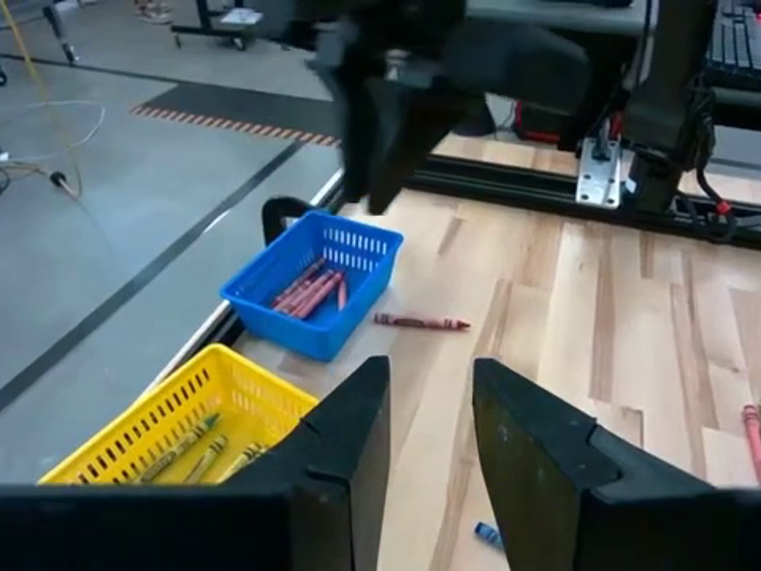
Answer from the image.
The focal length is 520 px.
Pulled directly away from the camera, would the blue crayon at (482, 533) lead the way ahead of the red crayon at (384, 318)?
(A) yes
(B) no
(B)
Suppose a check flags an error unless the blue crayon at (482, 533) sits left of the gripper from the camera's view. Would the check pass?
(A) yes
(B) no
(B)
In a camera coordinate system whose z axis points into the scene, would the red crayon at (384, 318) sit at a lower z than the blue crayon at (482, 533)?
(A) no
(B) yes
(A)
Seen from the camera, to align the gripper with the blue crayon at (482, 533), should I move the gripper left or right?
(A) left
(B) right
(B)
